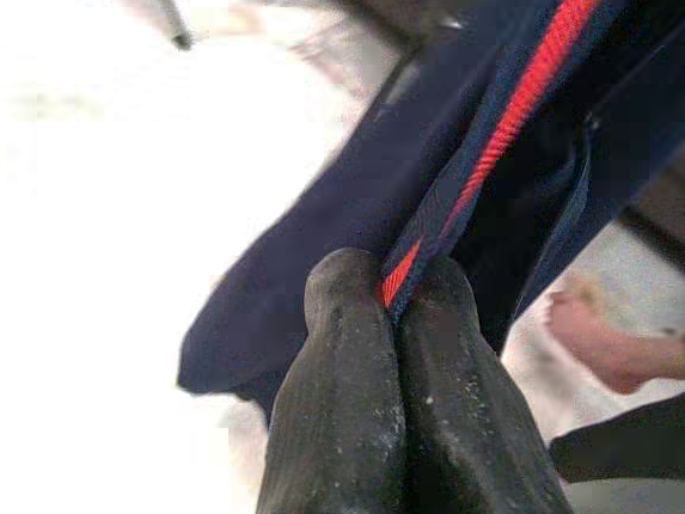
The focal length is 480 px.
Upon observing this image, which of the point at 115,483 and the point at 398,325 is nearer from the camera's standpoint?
the point at 398,325

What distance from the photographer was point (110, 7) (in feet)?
3.21

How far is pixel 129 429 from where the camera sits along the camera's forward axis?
1.974 feet

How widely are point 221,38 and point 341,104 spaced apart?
0.973ft

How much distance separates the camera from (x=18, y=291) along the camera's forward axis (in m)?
0.64

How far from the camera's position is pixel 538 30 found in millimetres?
63

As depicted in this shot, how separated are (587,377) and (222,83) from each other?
0.92 meters

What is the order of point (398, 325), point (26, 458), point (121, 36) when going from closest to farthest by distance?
point (398, 325), point (26, 458), point (121, 36)

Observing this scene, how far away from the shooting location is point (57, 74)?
85.2 cm

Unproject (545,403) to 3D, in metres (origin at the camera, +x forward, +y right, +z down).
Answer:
(0.830, 0.357, 0.258)

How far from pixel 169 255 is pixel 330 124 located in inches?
17.58

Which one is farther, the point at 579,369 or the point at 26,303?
the point at 579,369

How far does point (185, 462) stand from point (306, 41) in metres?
0.94

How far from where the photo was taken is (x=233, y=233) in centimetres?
79.6

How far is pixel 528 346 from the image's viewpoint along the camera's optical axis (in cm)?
88.4

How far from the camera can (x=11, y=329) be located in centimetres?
61.0

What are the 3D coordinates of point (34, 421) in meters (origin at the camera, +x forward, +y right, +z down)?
(0.571, -0.375, 0.200)
